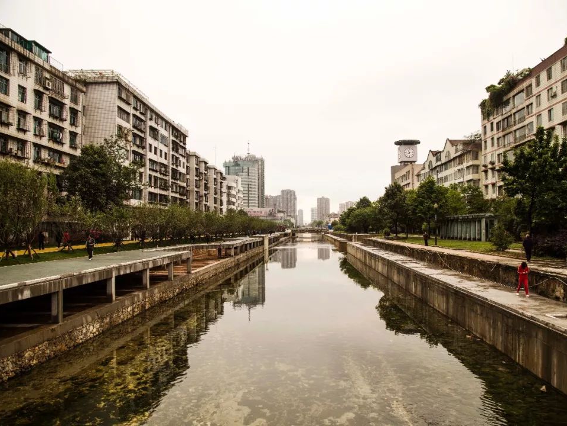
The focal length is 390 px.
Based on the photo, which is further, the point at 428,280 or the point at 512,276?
the point at 428,280

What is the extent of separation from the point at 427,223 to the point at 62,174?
174 feet

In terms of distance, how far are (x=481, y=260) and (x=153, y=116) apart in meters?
69.2

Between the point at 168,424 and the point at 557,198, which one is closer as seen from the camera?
the point at 168,424

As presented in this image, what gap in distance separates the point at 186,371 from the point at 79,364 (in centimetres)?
411

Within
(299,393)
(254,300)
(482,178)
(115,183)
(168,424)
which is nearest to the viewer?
(168,424)

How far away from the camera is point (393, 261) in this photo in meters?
35.3

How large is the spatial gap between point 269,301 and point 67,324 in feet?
51.3

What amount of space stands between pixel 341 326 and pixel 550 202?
56.3 feet

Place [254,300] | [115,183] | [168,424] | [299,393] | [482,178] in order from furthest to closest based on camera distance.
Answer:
[482,178], [115,183], [254,300], [299,393], [168,424]

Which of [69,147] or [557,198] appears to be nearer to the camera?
[557,198]

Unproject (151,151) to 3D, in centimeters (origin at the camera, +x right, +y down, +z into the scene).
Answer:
(-2521, -1168, 7457)

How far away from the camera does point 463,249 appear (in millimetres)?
36574

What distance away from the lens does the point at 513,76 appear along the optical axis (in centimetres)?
6416

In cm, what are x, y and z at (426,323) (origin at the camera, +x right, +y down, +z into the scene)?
(775, 596, 2092)

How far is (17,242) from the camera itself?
3653 centimetres

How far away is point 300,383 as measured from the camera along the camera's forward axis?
516 inches

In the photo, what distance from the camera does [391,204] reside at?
245ft

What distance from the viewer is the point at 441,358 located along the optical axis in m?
15.3

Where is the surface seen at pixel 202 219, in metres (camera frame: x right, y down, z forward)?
(-12.26, 1.03, 58.84)

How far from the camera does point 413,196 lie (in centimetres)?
6822

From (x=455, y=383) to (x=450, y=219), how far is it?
50515mm

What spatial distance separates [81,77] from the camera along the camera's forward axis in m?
62.2
